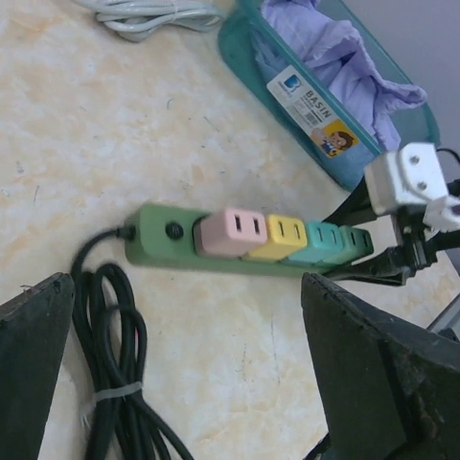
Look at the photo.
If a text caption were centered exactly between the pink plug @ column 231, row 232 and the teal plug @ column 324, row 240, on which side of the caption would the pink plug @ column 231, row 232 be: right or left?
left
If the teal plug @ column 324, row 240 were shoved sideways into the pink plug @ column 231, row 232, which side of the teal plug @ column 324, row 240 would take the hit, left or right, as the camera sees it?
left
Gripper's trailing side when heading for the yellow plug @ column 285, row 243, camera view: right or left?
left
